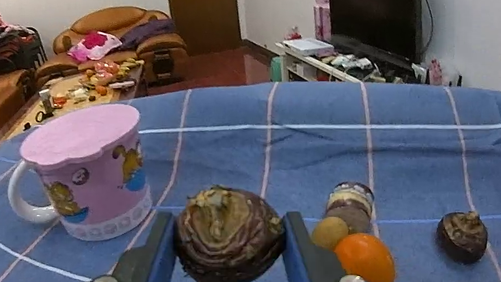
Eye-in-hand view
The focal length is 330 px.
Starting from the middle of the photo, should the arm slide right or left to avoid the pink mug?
Right.
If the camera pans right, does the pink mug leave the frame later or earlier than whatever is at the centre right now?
Earlier.
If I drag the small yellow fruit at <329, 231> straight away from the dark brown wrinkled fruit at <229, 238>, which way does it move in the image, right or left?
Right.
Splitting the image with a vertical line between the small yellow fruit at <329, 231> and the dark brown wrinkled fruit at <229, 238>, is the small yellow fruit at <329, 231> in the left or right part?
Right.
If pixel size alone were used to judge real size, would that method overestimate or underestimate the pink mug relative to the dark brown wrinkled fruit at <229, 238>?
Underestimate.
